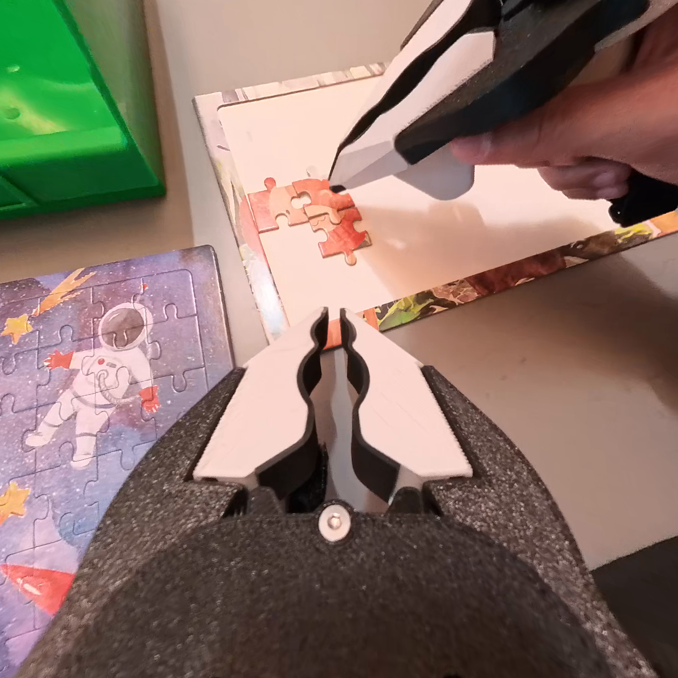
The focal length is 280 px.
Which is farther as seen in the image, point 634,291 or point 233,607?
point 634,291

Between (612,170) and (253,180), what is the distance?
197mm

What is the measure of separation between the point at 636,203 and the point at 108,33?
270mm

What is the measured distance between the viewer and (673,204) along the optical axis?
135mm

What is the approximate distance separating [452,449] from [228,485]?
0.052 m

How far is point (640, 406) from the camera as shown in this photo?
0.539 ft

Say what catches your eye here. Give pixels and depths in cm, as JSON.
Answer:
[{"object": "puzzle tray", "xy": [477, 235], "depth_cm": 19.2}]

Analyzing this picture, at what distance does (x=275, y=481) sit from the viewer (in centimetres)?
6.7

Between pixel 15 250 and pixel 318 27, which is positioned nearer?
pixel 15 250

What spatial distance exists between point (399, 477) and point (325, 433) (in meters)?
0.089

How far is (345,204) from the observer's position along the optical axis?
0.635 feet

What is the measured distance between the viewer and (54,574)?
0.406ft

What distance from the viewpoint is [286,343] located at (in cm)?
10.6

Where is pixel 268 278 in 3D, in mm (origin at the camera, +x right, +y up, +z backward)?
(-44, 37, -175)

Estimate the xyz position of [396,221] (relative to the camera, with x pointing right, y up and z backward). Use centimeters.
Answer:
(3.9, 8.0, -19.2)

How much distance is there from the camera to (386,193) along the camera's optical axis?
0.198 meters

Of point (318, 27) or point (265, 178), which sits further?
point (318, 27)

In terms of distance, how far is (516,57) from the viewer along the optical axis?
0.083 m
